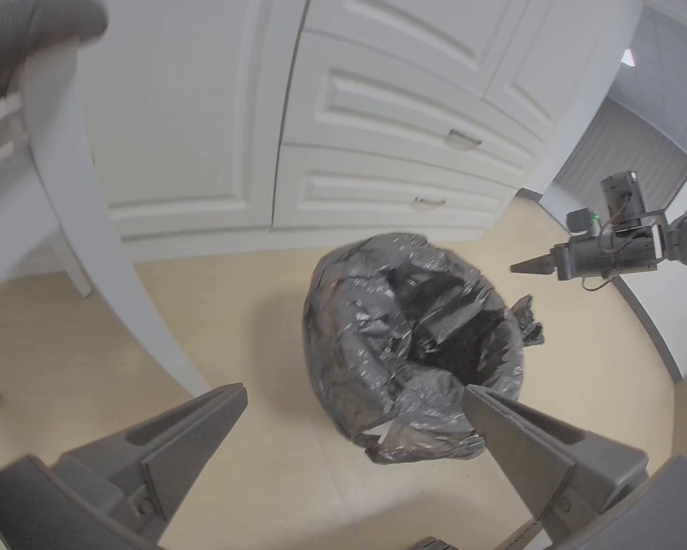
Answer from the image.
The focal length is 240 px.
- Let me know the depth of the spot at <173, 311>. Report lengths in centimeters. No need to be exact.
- around 40 cm
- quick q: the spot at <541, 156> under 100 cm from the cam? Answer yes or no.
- yes
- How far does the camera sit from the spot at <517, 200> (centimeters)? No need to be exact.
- around 160 cm
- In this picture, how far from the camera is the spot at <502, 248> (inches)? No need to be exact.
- around 36 in
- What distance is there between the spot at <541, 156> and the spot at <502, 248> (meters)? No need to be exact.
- around 0.44 m
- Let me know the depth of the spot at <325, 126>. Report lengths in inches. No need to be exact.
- around 14 in
